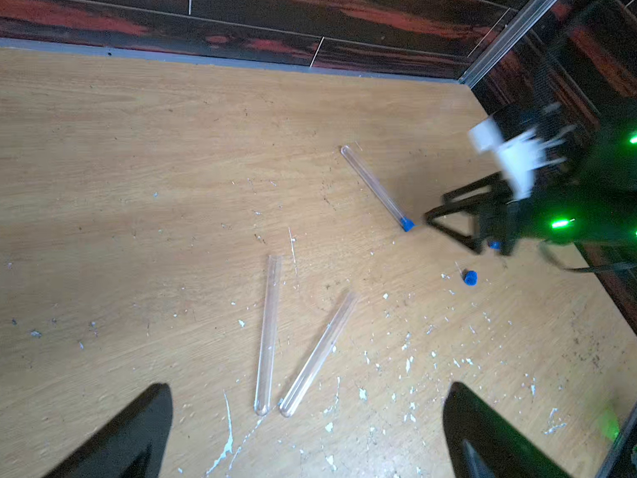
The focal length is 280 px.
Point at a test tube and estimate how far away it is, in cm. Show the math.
Position in the image: (305, 379)
Edges: (283, 415), (356, 294)
Size in the image = sqrt((356 - 283)^2 + (415 - 294)^2) = 141 px
True size ≈ 14.8 cm
Distance = focal length * true size / size in the image = 280 * 14.8 / 141 = 29.4 cm
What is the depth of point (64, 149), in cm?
29.1
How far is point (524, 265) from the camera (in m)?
0.524
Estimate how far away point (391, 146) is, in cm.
51.1
